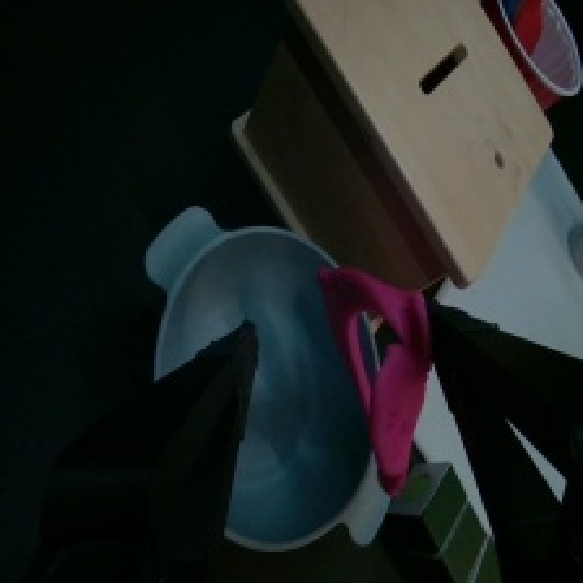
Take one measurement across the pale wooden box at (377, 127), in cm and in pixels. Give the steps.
Real span ≈ 20.4 cm
Edge pixels: (268, 189), (509, 54)
Apparent span = √((509 - 268)² + (189 - 54)²) = 276 px
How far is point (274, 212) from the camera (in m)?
0.321
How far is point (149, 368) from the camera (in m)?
0.257
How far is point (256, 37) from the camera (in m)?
0.368
